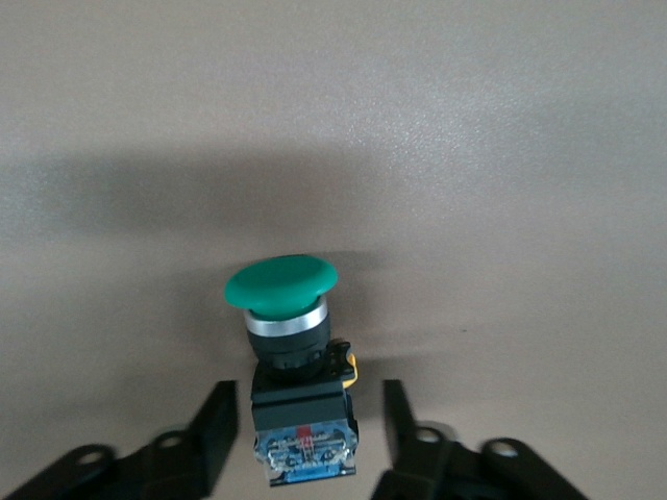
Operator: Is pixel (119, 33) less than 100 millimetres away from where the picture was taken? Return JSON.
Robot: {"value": false}
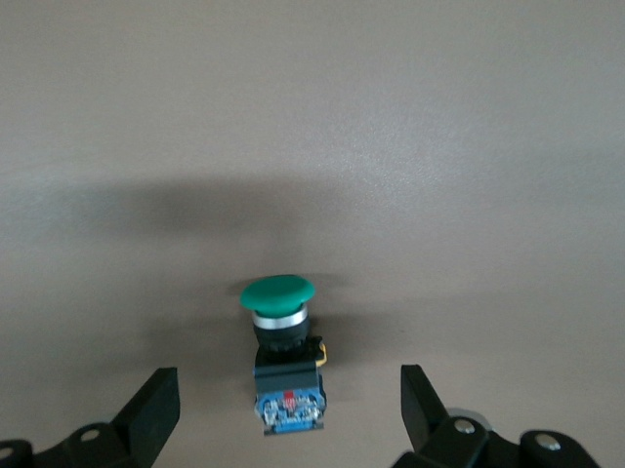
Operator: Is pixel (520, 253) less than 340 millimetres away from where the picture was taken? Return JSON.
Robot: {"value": true}
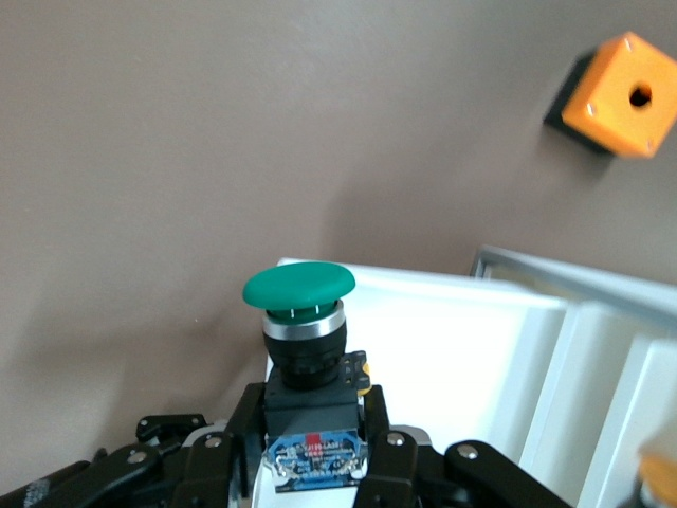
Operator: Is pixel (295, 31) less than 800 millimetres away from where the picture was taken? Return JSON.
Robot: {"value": true}
